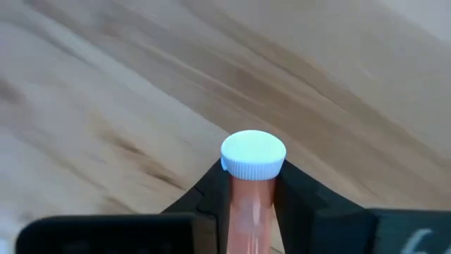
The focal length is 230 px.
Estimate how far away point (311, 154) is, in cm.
12.7
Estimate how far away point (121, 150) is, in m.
0.154
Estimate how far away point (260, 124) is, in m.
0.128
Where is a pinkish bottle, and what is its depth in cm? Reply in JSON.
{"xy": [250, 205], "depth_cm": 9.2}
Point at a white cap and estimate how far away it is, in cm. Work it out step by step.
Location: (253, 154)
Edges: (221, 155), (285, 155)
Apparent span = 285 - 221 = 64 px
Physical span ≈ 2.5 cm
Distance from the camera = focal length * physical span / apparent span = 230 * 2.5 / 64 = 9.0 cm
